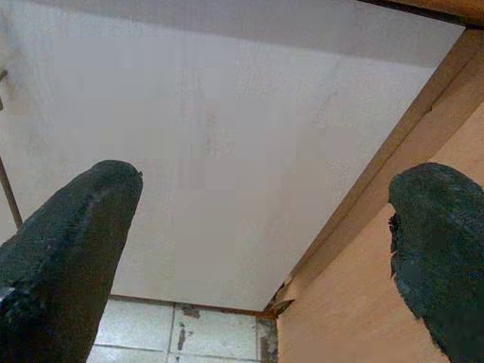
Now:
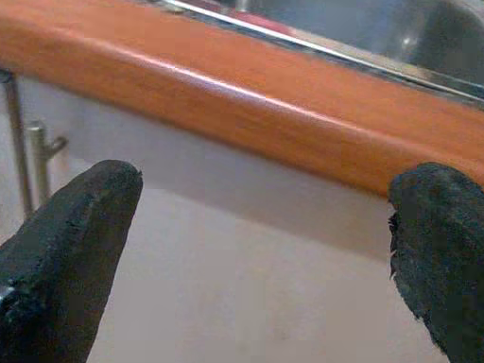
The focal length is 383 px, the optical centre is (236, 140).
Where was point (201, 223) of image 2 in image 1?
[153, 45]
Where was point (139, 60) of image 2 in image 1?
out of view
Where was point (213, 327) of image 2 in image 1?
[174, 153]
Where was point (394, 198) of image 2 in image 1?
on the gripper
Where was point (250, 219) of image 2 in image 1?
[192, 33]
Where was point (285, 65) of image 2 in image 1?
out of view
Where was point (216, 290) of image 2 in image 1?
[173, 113]
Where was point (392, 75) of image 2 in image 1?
out of view
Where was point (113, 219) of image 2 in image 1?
on the gripper
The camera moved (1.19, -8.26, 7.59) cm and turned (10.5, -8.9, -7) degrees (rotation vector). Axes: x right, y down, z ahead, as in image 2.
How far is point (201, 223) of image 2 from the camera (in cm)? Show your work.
Match in image 1: (153, 45)
Lens distortion: small
Corrected for the turn = (153, 45) rotated by (-10.5, 8.9, 7) degrees = (223, 113)
Disparity in y = 113 - 223 = -110 px
Pixels from centre = 113 - 140 = -27 px
Depth = (focal length * move down - pixels from centre * move ahead) / disparity = (383 * (-8.26) - (-27) * 7.59) / (-110) = (-3163.58 - (-204.93)) / (-110) = -2958.65 / (-110) = 26.9 cm
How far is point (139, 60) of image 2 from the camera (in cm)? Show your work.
Match in image 1: out of view, so can't triangulate
Estimated depth ~ 18.6 cm
